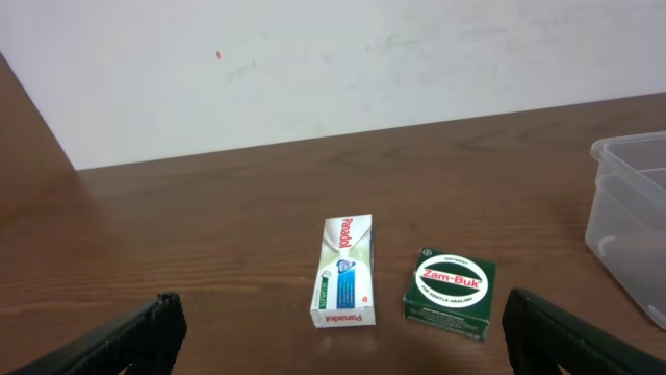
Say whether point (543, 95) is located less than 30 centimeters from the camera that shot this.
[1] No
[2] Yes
[1] No
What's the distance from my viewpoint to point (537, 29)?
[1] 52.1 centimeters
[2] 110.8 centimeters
[1] 52.1 centimeters
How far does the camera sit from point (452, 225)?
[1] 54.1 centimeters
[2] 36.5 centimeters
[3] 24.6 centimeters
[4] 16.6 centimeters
[2] 36.5 centimeters
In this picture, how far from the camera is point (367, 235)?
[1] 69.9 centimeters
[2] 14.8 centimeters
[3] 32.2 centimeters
[3] 32.2 centimeters
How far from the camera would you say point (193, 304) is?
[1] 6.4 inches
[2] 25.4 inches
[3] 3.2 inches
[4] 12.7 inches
[4] 12.7 inches
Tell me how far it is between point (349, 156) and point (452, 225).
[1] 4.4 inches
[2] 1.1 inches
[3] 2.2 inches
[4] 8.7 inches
[4] 8.7 inches
